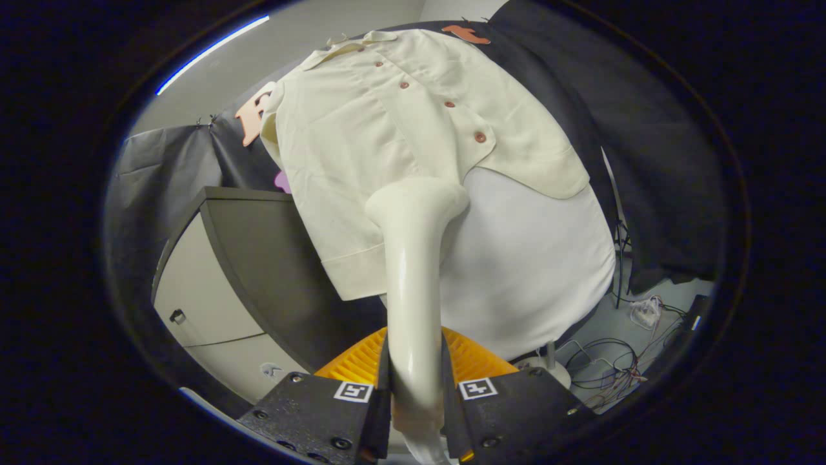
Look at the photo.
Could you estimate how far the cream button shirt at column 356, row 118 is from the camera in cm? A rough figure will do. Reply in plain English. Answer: About 24 cm from the camera.
